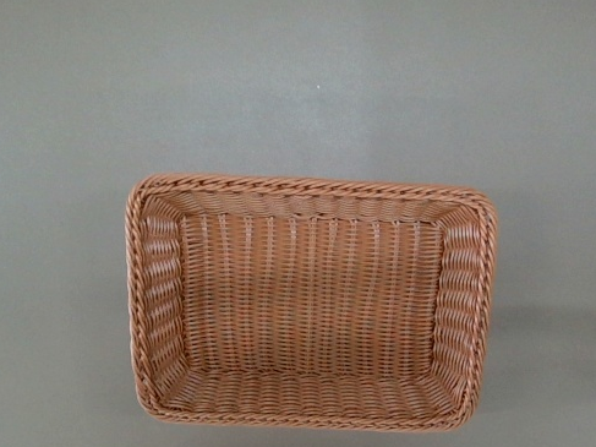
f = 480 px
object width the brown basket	24.1 centimeters
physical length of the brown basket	34.0 centimeters
